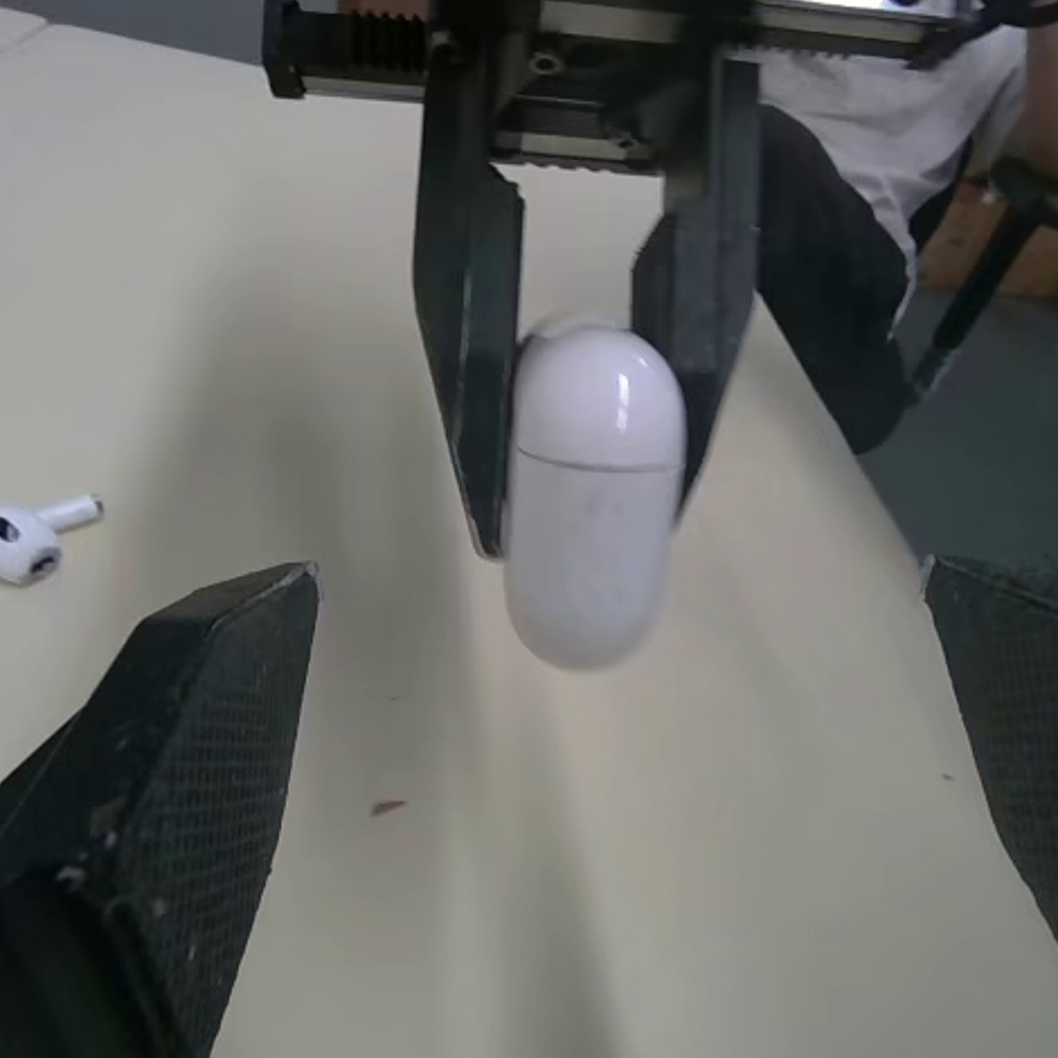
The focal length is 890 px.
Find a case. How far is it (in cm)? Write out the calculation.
Pixel: (599, 507)
Endpoints: (582, 670), (606, 324)
Size in the image = sqrt((606 - 582)**2 + (670 - 324)**2) = 347 px
True size ~ 4.0 cm
Distance from the camera = focal length * true size / size in the image = 890 * 4.0 / 347 = 10.3 cm
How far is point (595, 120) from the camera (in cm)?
14.5
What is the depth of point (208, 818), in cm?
6.7
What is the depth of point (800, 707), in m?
0.197
